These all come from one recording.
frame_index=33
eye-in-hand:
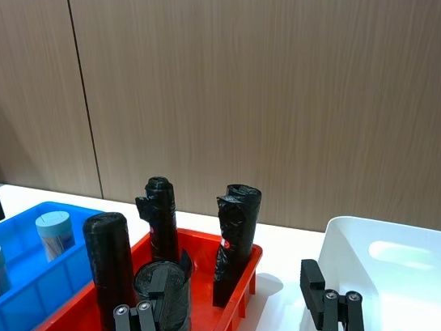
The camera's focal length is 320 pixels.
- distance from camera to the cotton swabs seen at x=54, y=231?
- 49.2 centimetres.
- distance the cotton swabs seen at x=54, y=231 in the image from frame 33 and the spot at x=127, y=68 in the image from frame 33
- 33.1 centimetres.
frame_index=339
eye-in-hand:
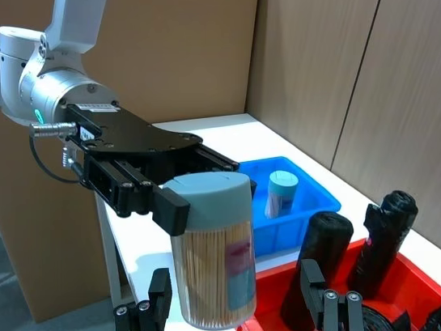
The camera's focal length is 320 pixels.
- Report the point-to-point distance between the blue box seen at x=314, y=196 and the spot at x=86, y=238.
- 70.1 centimetres.
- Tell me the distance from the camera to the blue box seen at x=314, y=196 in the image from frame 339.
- 55.4 centimetres.
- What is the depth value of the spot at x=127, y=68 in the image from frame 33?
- 63.1 centimetres.
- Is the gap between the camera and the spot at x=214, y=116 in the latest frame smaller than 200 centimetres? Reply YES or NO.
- YES.
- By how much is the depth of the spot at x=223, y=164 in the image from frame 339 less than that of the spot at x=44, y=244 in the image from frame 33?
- 28.7 centimetres.
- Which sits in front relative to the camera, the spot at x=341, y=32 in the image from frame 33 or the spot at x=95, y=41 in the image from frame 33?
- The spot at x=341, y=32 in the image from frame 33.
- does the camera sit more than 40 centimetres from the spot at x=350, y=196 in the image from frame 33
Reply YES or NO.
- YES.
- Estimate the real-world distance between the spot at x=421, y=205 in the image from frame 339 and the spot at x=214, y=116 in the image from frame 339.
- 60.6 centimetres.
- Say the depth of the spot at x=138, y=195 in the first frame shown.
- 72.7 centimetres.
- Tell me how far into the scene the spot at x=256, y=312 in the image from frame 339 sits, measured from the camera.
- 39.4 centimetres.
